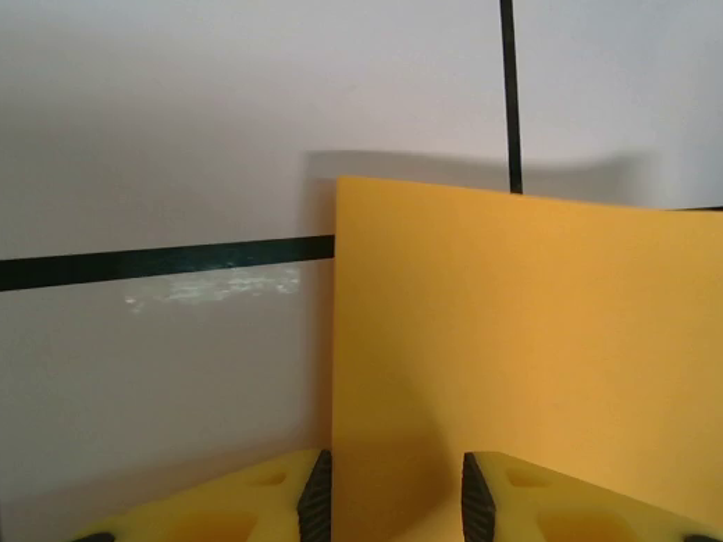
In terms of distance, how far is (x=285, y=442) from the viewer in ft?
0.302

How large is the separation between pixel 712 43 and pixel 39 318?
18.8 centimetres

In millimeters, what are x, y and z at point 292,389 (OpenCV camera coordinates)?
(-11, 20, 92)

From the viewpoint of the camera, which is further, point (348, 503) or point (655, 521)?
point (348, 503)

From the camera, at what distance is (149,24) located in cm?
8.0

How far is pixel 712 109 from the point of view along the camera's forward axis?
0.531 ft

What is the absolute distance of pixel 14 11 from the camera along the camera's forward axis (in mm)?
71

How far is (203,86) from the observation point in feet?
0.275

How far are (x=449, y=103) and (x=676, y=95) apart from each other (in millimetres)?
85

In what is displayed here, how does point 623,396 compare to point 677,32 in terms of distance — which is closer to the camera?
point 623,396

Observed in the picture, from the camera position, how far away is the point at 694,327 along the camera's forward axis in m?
0.143

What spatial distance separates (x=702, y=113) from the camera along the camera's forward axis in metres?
0.159

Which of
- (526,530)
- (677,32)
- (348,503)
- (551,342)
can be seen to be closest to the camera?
(526,530)

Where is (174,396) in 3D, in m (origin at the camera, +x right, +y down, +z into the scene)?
(-0.028, 0.019, 0.083)

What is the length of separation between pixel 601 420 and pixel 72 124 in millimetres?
121

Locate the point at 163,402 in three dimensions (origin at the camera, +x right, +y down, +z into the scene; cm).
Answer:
(-2.9, 1.9, 8.2)

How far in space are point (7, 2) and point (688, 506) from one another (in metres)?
0.180

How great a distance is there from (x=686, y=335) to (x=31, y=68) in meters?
0.152

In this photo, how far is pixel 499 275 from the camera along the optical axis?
110mm

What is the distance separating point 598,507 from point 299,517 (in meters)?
0.039

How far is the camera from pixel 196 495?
0.075m

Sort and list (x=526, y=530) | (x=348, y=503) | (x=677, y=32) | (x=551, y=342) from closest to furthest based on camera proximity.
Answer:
(x=526, y=530) < (x=348, y=503) < (x=551, y=342) < (x=677, y=32)
